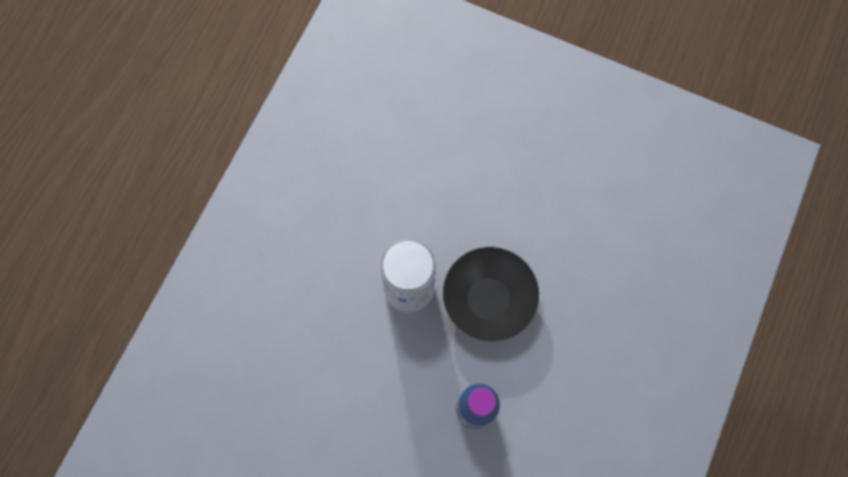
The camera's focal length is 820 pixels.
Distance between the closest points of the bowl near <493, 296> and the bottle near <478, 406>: 5.8 cm
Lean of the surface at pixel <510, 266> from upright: 45 deg
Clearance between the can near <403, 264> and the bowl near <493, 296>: 1.1 cm
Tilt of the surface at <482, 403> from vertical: 90 deg
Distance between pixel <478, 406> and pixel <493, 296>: 19.2 cm
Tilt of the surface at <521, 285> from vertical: 48 deg
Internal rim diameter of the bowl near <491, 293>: 12.0 cm
